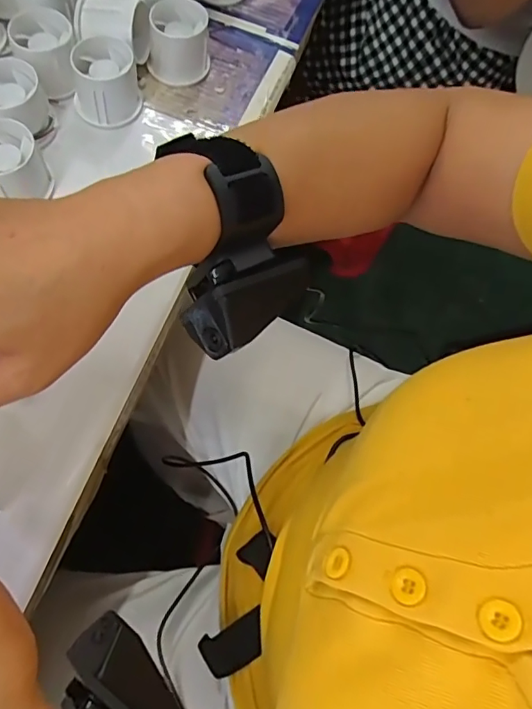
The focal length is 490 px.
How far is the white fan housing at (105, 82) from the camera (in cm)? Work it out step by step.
Edges: (104, 36), (104, 128)
Actual size ≈ 7.8 cm
Size in pixels = 128 − 36 = 92 px
Depth = focal length × actual size ÷ size in pixels = 490 × 7.8 ÷ 92 = 41.5 cm
